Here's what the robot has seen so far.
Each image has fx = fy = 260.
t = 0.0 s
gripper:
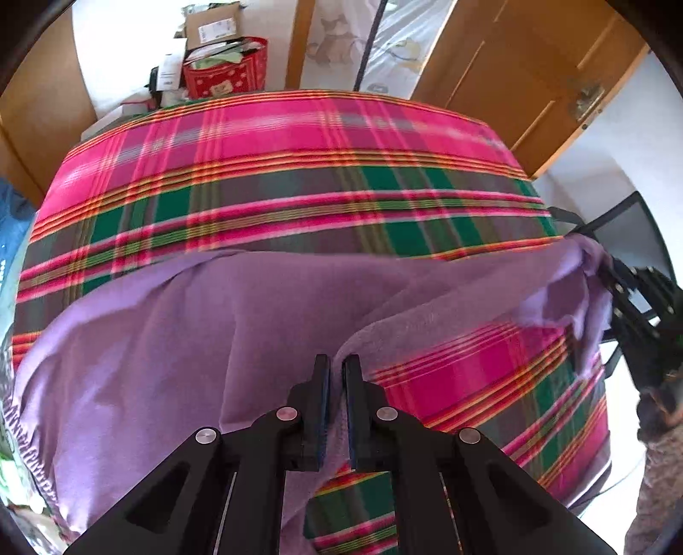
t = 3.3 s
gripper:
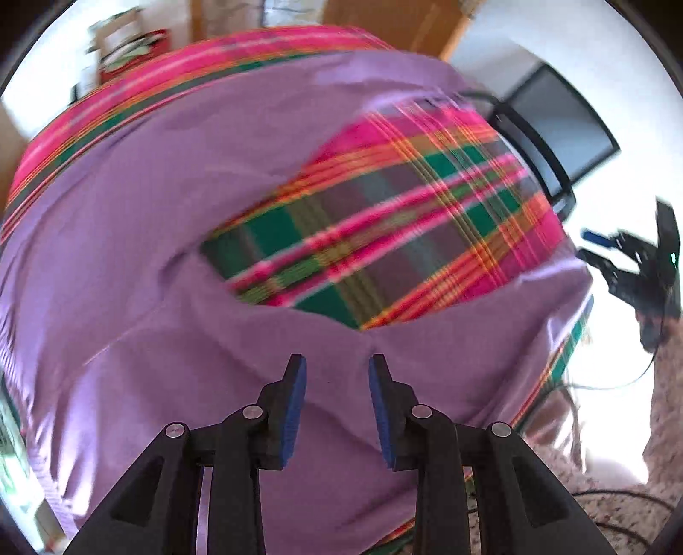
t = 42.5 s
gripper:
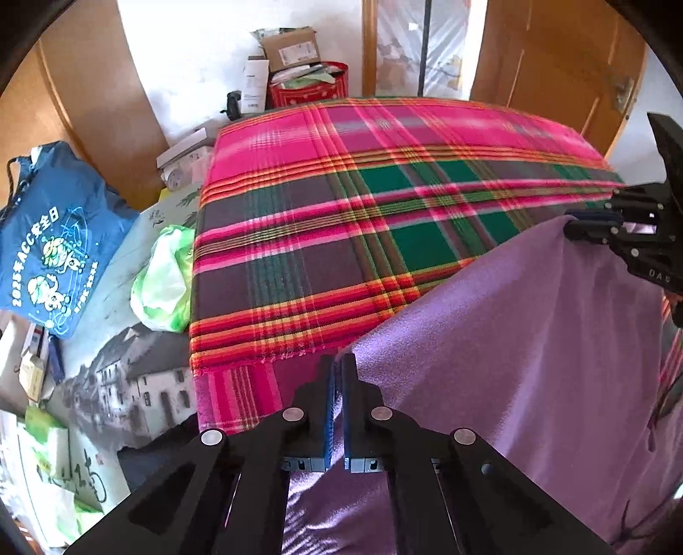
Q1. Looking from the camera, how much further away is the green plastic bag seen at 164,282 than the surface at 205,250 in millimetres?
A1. 84 millimetres.

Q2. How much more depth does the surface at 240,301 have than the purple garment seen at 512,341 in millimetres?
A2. 26 millimetres.

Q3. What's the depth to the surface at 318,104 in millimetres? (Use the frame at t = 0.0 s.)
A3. 304 millimetres.

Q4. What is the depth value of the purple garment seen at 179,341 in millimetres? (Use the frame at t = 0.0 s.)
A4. 144 millimetres.

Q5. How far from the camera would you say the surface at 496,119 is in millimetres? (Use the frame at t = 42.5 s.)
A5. 289 millimetres.

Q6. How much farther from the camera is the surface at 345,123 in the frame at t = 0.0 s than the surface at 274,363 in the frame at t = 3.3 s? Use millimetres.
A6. 133 millimetres.

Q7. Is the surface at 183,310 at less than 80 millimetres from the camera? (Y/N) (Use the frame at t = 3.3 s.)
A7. N.

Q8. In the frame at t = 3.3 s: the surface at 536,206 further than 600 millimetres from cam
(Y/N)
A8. N.

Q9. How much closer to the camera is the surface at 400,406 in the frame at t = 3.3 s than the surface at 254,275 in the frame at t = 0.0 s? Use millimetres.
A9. 79 millimetres.

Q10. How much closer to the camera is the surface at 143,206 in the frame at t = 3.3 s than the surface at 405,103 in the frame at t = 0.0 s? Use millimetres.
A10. 187 millimetres.

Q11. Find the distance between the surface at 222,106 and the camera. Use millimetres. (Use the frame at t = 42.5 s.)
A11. 856 millimetres.

